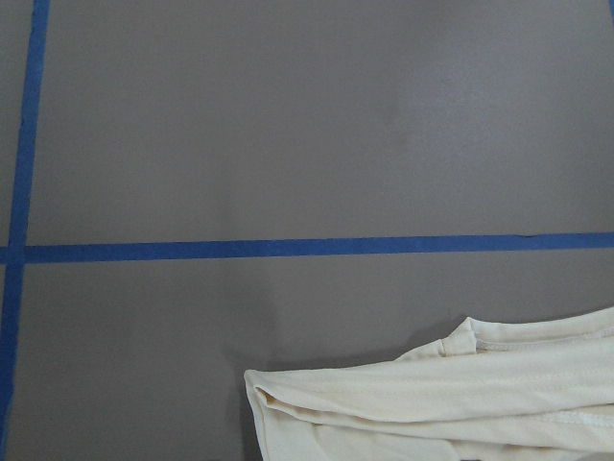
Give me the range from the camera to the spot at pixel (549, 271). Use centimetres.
27.6 centimetres.

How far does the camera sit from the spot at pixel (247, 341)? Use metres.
0.253 metres.

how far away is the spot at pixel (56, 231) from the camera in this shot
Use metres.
0.256 metres.

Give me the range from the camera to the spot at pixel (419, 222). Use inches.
10.8 inches.

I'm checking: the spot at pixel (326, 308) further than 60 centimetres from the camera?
No.

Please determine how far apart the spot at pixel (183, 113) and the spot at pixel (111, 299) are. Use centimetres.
11.9 centimetres.

